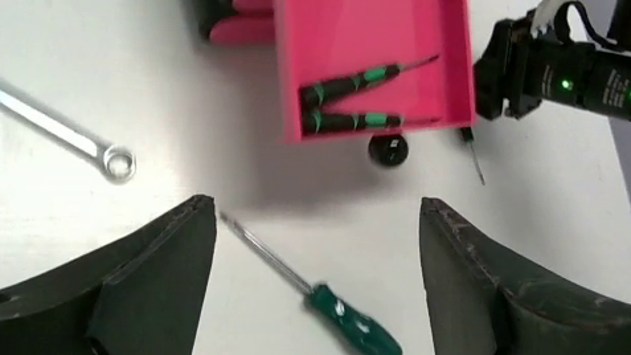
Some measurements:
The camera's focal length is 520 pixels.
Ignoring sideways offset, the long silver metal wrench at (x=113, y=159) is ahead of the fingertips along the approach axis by 16.0 centimeters.
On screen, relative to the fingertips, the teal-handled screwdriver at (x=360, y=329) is lower.
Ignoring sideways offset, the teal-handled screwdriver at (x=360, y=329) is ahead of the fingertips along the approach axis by 7.6 centimeters.
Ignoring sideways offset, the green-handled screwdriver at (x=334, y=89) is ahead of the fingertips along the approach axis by 18.2 centimeters.
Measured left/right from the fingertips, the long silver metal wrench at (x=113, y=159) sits 16.4 centimeters left.
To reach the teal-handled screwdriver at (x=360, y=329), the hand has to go right.
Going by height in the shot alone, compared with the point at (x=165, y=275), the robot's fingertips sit higher.
